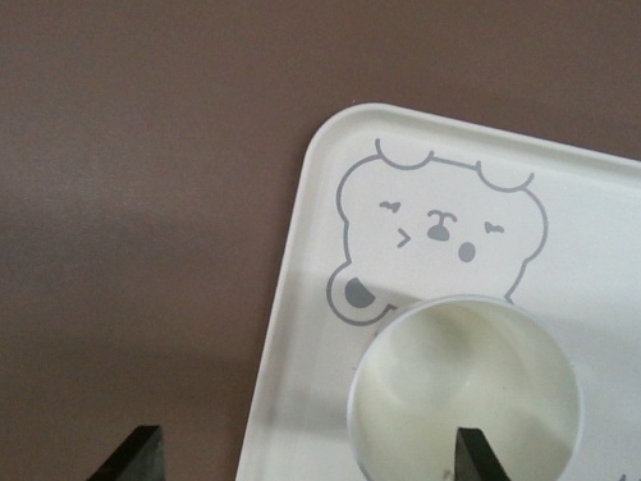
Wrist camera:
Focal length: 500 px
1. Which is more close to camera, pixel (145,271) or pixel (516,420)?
pixel (516,420)
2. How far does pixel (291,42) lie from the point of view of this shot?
0.249 metres
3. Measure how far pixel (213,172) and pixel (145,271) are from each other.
0.060 metres
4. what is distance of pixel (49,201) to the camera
0.251 metres
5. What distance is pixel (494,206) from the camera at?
0.238 metres
